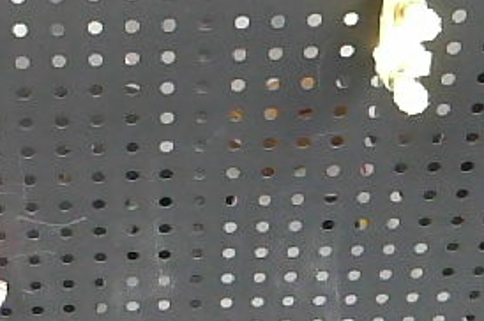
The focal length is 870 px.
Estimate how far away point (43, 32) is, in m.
0.369
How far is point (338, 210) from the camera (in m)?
0.418
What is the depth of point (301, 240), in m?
0.425
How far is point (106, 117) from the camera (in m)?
0.391
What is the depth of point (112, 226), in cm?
41.8
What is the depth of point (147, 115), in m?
0.391
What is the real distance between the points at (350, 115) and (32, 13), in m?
0.152
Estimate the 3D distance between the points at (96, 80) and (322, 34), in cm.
10.0
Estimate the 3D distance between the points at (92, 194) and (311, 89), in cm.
11.3
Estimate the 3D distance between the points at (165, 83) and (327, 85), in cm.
7.3
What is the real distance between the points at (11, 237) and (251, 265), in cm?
11.9
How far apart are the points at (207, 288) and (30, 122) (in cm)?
13.0
